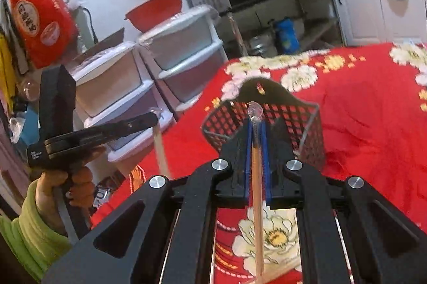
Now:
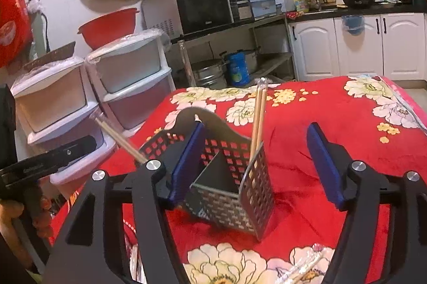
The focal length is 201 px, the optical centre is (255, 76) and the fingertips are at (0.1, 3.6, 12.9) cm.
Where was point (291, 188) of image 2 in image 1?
[341, 149]
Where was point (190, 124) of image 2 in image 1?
[252, 93]
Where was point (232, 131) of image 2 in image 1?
[291, 96]
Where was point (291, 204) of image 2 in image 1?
[341, 164]
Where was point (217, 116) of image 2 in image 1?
[275, 84]
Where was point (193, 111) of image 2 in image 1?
[256, 83]
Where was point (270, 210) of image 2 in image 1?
[322, 168]
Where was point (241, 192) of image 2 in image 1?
[300, 150]
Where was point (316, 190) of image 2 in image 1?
[363, 151]
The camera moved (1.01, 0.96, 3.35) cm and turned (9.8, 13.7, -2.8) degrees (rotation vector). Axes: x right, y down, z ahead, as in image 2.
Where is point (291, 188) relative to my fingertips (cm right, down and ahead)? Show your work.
Same point in image 1: (341, 149)
Lens distortion: too large to triangulate
Estimated depth ≈ 25.8 cm
Right of the camera ≈ 5.3 cm
Down from the camera ≈ 16.6 cm
Offset = (right, down, depth) − fingertips = (5.3, 16.6, 25.8) − (0.1, 3.6, 12.9) = (5.2, 13.0, 12.9) cm
Between the fingers? no
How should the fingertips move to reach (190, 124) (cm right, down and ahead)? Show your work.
Same point in image 1: (252, 93)
Lens distortion: too large to triangulate
Estimated depth ≈ 25.4 cm
Right of the camera ≈ -8.8 cm
Down from the camera ≈ 6.4 cm
Offset = (right, down, depth) − fingertips = (-8.8, 6.4, 25.4) − (0.1, 3.6, 12.9) = (-8.9, 2.8, 12.5) cm
Between the fingers? no
